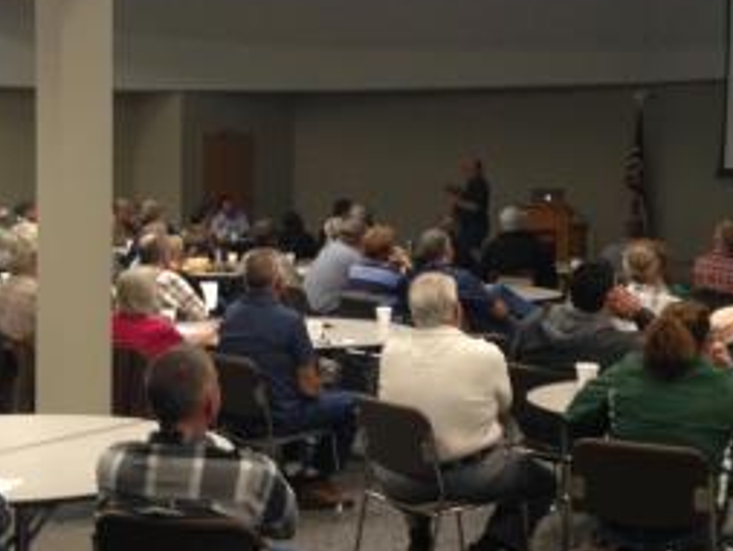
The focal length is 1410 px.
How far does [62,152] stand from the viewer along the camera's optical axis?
21.8ft

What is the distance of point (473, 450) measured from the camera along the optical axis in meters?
5.07

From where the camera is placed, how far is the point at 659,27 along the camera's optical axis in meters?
15.2

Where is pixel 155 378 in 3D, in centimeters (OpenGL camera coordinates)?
(-51, -25, -341)

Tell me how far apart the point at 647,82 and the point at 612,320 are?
9644 mm

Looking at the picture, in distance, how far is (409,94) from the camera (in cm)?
1733

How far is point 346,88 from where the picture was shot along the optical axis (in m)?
16.6

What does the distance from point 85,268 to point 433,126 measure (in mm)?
10822

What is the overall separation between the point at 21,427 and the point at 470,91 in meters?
12.8

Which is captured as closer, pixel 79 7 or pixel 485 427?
pixel 485 427

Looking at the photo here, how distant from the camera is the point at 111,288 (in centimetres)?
713

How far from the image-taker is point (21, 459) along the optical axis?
404cm

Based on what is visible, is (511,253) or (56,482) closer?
(56,482)

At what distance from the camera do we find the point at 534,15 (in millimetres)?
15813

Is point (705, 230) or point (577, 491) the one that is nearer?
point (577, 491)

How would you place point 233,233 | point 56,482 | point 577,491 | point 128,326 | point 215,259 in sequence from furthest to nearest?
1. point 233,233
2. point 215,259
3. point 128,326
4. point 577,491
5. point 56,482

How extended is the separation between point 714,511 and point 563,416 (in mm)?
690

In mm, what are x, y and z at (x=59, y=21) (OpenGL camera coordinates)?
(-1469, 1213, -6653)

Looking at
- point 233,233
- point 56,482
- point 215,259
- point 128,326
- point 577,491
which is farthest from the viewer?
point 233,233

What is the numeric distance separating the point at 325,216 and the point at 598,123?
12.9 feet

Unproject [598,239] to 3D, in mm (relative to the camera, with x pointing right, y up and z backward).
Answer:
(2643, 417, -16215)

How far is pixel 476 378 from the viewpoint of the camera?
16.5ft

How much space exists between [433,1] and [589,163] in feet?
8.51
